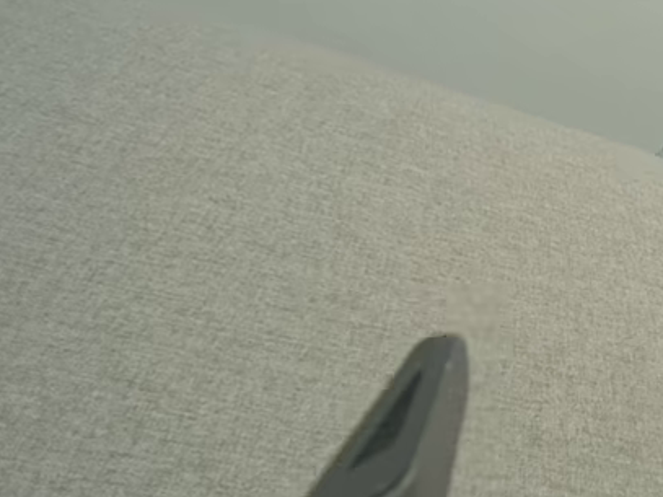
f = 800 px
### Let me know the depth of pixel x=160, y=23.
41.2 centimeters

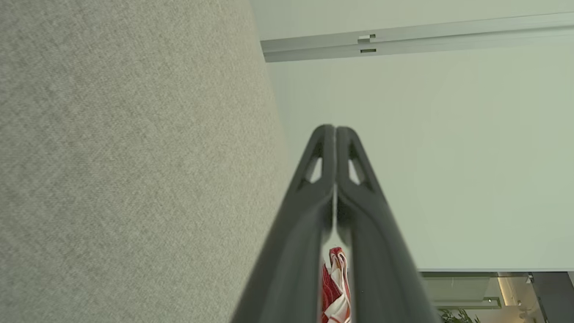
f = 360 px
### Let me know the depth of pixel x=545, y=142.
81.9 centimeters

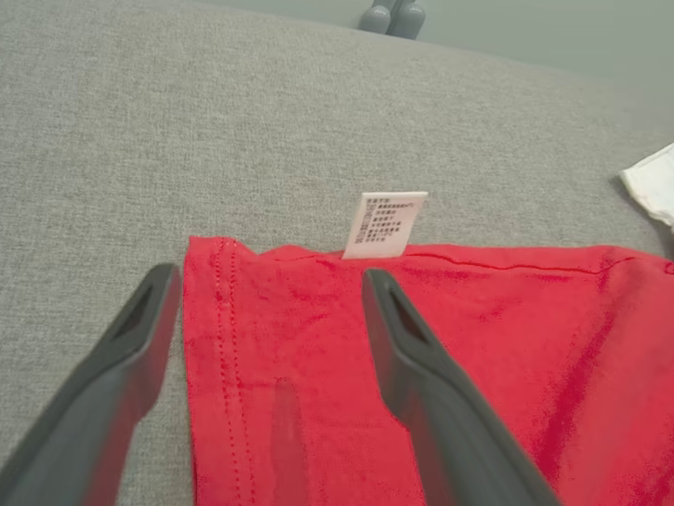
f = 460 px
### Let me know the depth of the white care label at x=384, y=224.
17.9 centimeters

